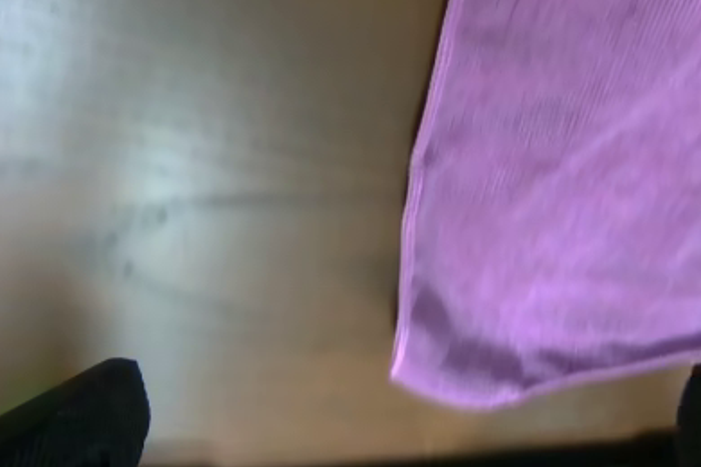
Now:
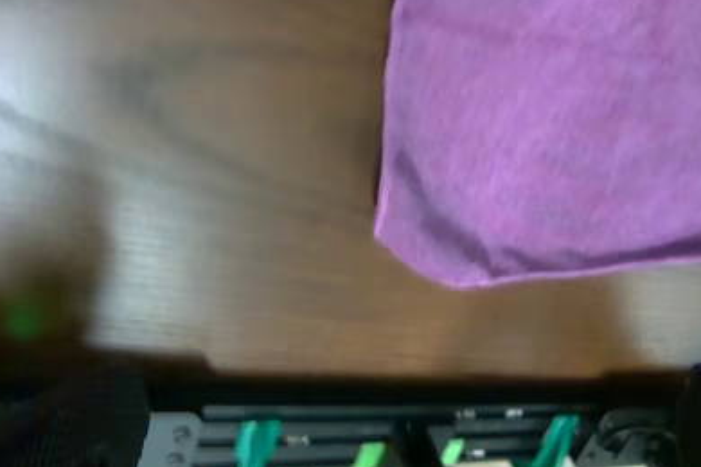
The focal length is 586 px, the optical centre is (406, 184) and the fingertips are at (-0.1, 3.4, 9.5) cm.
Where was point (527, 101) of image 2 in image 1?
[577, 219]
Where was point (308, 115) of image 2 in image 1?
[312, 257]
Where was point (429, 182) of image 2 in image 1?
[456, 306]
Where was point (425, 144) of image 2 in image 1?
[452, 271]
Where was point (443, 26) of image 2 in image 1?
[478, 156]
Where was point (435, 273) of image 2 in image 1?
[460, 404]
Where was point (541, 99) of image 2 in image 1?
[595, 215]
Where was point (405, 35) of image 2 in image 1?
[429, 170]
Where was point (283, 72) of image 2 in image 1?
[279, 220]
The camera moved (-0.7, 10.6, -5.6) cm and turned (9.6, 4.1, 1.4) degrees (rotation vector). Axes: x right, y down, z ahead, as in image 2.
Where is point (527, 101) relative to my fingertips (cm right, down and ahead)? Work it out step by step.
In image 1: (577, 219)
Lens distortion: small
With the camera's turn undone = (577, 219) rotated by (-9.6, -4.1, -1.4) degrees = (538, 314)
Shift in y = 314 - 101 = 213 px
Pixels from centre = 314 - 184 = 130 px
Depth = (focal length * move down - pixels from centre * move ahead) / shift = (586 * 10.6 - 130 * (-5.6)) / 213 = (6211.6 - (-728)) / 213 = 6939.6 / 213 = 32.6 cm
Right of the camera = (x - centre x) * depth / focal length = (527 - 406) * 32.6 / 586 = 6.7 cm
Down from the camera = (y - centre y) * depth / focal length = (101 - 184) * 32.6 / 586 = -4.6 cm
Offset = (right, down, depth) - fingertips = (6.7, -4.6, 32.6) - (-0.1, 3.4, 9.5) = (6.8, -8.0, 23.1) cm
Between the fingers? no
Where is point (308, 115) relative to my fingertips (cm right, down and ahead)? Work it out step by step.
In image 1: (312, 257)
Lens distortion: small
With the camera's turn undone = (312, 257) rotated by (-9.6, -4.1, -1.4) degrees = (267, 365)
Shift in y = 365 - 115 = 250 px
Pixels from centre = 365 - 184 = 181 px
Depth = (focal length * move down - pixels from centre * move ahead) / shift = (586 * 10.6 - 181 * (-5.6)) / 250 = (6211.6 - (-1013.6)) / 250 = 7225.2 / 250 = 28.9 cm
Right of the camera = (x - centre x) * depth / focal length = (308 - 406) * 28.9 / 586 = -4.8 cm
Down from the camera = (y - centre y) * depth / focal length = (115 - 184) * 28.9 / 586 = -3.4 cm
Offset = (right, down, depth) - fingertips = (-4.8, -3.4, 28.9) - (-0.1, 3.4, 9.5) = (-4.7, -6.8, 19.4) cm
Between the fingers? no
